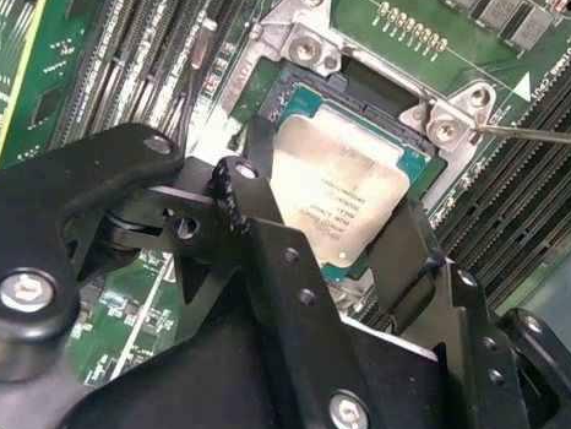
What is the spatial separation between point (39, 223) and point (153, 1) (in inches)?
3.19

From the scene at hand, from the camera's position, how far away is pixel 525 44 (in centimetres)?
12.8

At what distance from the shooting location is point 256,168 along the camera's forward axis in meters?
0.116

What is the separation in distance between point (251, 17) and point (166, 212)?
0.061 meters

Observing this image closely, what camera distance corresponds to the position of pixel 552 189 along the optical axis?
6.05 inches

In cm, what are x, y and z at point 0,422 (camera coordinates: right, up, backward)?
(-3.3, -2.4, -5.6)

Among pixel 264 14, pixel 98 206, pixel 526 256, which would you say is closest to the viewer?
pixel 98 206

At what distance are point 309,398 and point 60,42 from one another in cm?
10.5

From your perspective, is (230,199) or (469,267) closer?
(230,199)

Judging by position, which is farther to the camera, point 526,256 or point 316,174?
point 526,256

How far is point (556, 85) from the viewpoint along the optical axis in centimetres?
13.8

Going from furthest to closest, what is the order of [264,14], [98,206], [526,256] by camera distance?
1. [526,256]
2. [264,14]
3. [98,206]

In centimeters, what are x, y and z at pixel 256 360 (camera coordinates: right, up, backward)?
(-0.4, -2.1, -7.1)

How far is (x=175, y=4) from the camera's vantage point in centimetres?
12.9

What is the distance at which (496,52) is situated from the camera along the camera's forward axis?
0.438 ft

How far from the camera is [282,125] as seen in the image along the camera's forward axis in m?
0.138

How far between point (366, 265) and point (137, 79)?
0.095 metres

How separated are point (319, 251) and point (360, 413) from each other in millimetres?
87

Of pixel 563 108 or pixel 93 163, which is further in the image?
pixel 563 108

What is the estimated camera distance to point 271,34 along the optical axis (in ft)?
0.435

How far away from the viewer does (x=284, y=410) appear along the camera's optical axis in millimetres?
63

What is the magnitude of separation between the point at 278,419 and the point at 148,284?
0.411 ft

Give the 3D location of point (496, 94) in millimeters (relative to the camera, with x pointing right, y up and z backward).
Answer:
(62, 35, -139)
